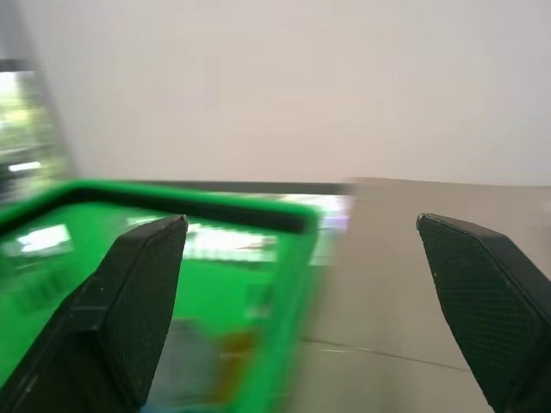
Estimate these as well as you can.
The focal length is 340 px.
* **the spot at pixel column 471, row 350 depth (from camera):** 7.4 centimetres.
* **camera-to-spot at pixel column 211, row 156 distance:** 78.4 centimetres.
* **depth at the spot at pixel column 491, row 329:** 6.7 centimetres.
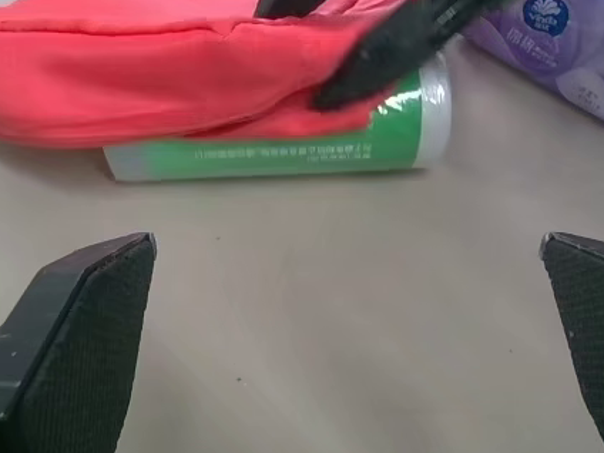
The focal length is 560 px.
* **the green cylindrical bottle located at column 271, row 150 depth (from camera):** 22.9 centimetres.
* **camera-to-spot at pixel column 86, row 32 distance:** 20.7 centimetres.
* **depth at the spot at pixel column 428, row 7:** 20.7 centimetres.
